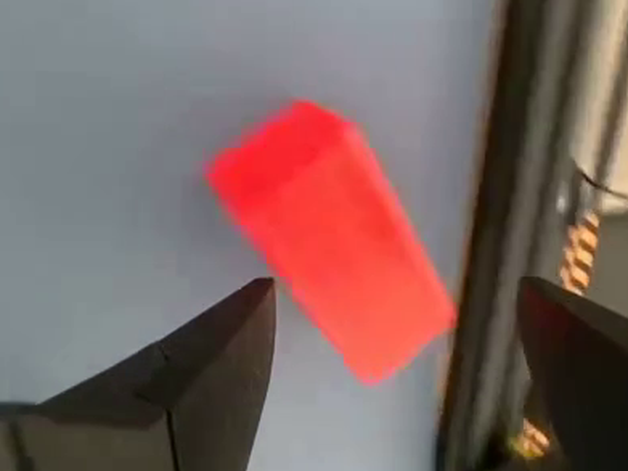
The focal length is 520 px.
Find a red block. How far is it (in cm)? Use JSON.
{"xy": [331, 238], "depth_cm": 10.2}
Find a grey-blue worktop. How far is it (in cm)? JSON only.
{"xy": [40, 94], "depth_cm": 9.4}
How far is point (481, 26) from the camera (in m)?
0.13
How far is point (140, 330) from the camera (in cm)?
11.7
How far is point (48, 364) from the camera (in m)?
0.11
